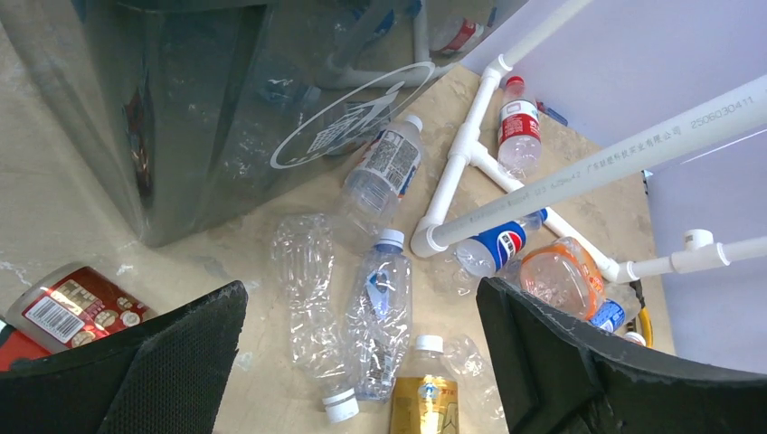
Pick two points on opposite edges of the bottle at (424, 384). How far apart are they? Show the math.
True size ≈ 6.3 cm
Edge pixels: (395, 384), (457, 384)
Size in the image = 457 - 395 = 62 px
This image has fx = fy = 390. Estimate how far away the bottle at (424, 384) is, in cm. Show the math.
Depth = focal length · true size / size in the image = 390 · 6.3 / 62 = 39.6 cm
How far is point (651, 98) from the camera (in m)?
0.722
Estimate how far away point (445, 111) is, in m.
0.611
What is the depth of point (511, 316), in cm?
11.5
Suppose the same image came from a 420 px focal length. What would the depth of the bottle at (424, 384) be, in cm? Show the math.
Depth = focal length · true size / size in the image = 420 · 6.3 / 62 = 42.7 cm
